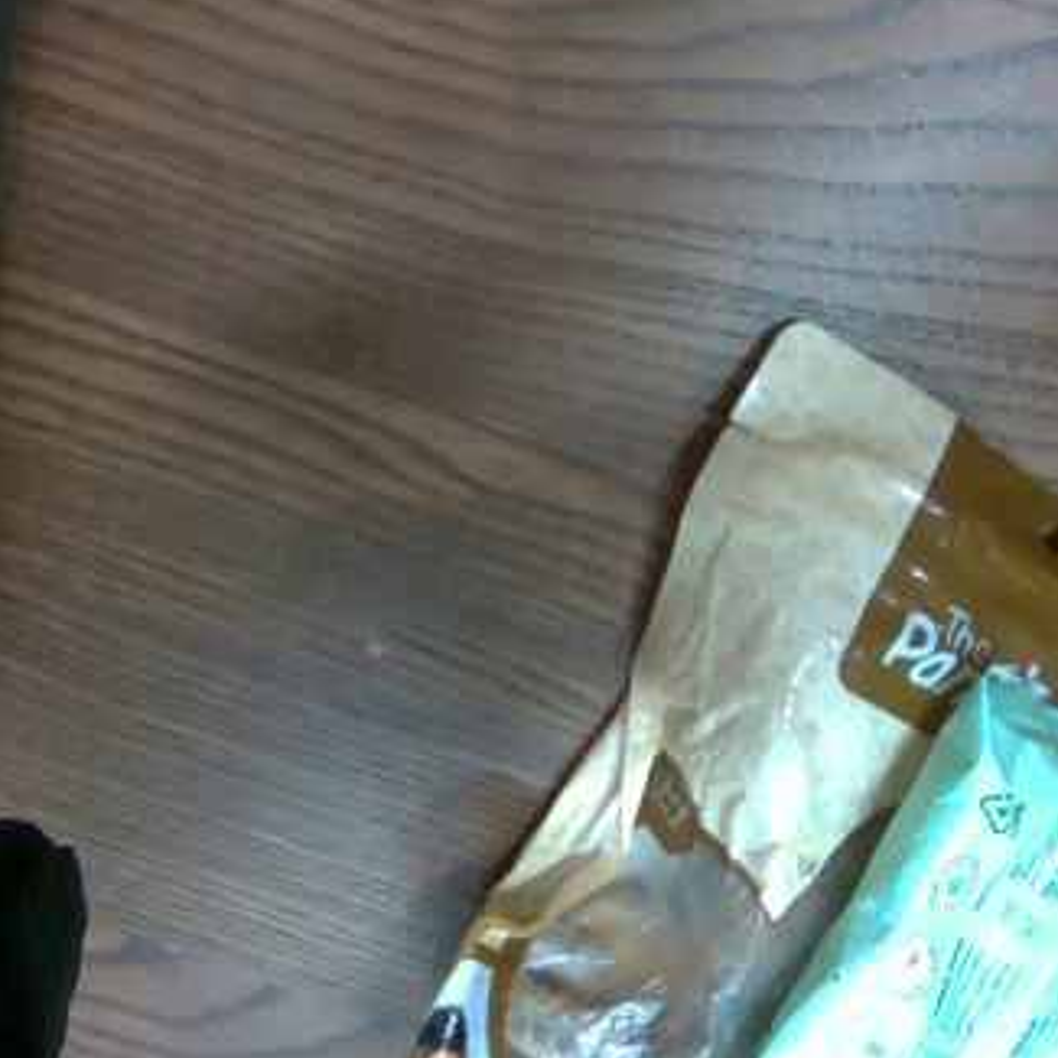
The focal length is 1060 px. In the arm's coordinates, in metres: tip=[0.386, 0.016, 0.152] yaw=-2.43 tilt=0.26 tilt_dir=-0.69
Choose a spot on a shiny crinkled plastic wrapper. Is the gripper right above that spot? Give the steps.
Shiny crinkled plastic wrapper: pixel (883, 571)
Going straight down, the gripper lands at: (592, 524)
Error right in the image ≈ 0.061 m
Error up in the image ≈ -0.003 m
Image right, in the arm's axes = (cos(yaw), sin(yaw)) = (cos(-2.43), sin(-2.43)) = (-0.757, -0.653)
Image up, in the arm's axes = (-sin(yaw), cos(yaw)) = (0.653, -0.757)
Move = error right × image right + error up × image up = 0.061 × (-0.757, -0.653) + (-0.003) × (0.653, -0.757) = (-0.048, -0.038) m
Target = tip + move = (0.386, 0.016) + (-0.048, -0.038) = (0.338, -0.022) m
Length of the move = √((-0.048)² + (-0.038)²) = 0.061 m
Lined up (within 0.02 m)? 0.061 ≥ 0.02, so no
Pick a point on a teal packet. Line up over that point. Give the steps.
Teal packet: pixel (935, 1007)
Going straight down, the gripper lands at: (592, 524)
Error right in the image ≈ 0.072 m
Error up in the image ≈ -0.088 m
Image right, in the arm's axes = (cos(yaw), sin(yaw)) = (cos(-2.43), sin(-2.43)) = (-0.757, -0.653)
Image up, in the arm's axes = (-sin(yaw), cos(yaw)) = (0.653, -0.757)
Move = error right × image right + error up × image up = 0.072 × (-0.757, -0.653) + (-0.088) × (0.653, -0.757) = (-0.112, 0.020) m
Target = tip + move = (0.386, 0.016) + (-0.112, 0.020) = (0.274, 0.036) m
Length of the move = √((-0.112)² + 0.020²) = 0.114 m
Lined up before the move (within 0.02 m)? 0.114 ≥ 0.02, so no
